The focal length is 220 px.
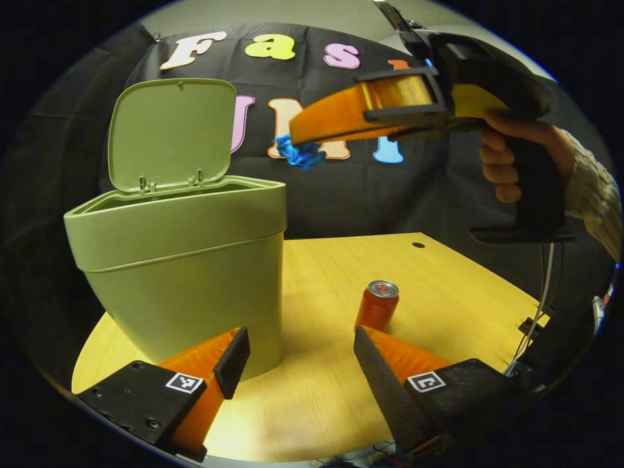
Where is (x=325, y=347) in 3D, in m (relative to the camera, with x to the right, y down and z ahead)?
(0.024, 0.215, 0.308)

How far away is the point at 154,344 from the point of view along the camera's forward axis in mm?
138

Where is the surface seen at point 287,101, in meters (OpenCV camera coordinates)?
(-0.090, -0.597, 0.680)

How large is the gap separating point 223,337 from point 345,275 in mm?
453

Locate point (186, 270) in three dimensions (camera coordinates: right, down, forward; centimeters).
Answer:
(-9.8, 3.2, 14.2)

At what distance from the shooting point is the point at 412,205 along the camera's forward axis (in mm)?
945

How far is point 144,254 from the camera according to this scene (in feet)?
0.384

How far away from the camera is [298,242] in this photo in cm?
74.9

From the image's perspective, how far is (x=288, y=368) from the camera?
0.852ft

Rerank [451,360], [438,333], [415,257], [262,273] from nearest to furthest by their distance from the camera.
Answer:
[262,273], [451,360], [438,333], [415,257]

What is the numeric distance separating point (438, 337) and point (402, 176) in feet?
2.615

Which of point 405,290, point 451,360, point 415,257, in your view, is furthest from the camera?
point 415,257

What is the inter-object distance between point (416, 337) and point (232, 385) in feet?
1.179

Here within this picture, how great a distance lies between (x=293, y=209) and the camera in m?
0.833

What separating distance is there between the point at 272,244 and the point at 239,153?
65.7 cm

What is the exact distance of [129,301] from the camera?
0.377ft

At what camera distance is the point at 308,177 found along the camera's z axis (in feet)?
2.643

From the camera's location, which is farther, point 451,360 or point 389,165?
point 389,165

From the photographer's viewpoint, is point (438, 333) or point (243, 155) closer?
point (438, 333)

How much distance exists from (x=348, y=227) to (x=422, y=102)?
2.732 ft

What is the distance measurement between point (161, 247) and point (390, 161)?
36.85 inches

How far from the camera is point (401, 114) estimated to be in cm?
10.6

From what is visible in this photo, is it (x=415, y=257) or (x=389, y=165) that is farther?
(x=389, y=165)
